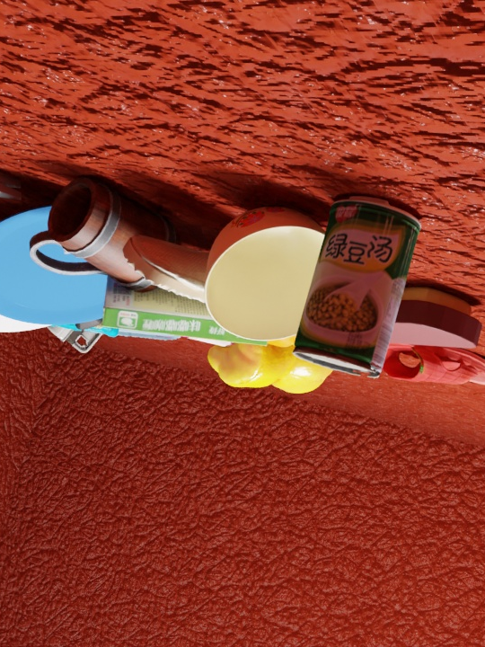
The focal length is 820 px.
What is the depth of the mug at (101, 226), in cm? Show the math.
Edge pixels: (32, 238), (153, 286)
Real span ≈ 12.8 cm
Span in pixels = √((153 - 32)² + (286 - 238)²) = 130 px
Distance from the camera = focal length · real span / span in pixels = 820 · 12.8 / 130 = 80.7 cm
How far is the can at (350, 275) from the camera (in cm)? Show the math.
Edge pixels: (379, 199), (334, 370)
Real span ≈ 13.1 cm
Span in pixels = √((379 - 334)² + (370 - 199)²) = 177 px
Distance from the camera = focal length · real span / span in pixels = 820 · 13.1 / 177 = 60.7 cm
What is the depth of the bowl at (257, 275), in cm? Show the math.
Edge pixels: (265, 208), (265, 342)
Real span ≈ 11.2 cm
Span in pixels = 342 - 208 = 134 px
Distance from the camera = focal length · real span / span in pixels = 820 · 11.2 / 134 = 68.5 cm
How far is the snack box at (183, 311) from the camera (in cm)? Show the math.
Edge pixels: (104, 310), (266, 342)
Real span ≈ 17.5 cm
Span in pixels = √((266 - 104)² + (342 - 310)²) = 165 px
Distance from the camera = focal length · real span / span in pixels = 820 · 17.5 / 165 = 87.0 cm
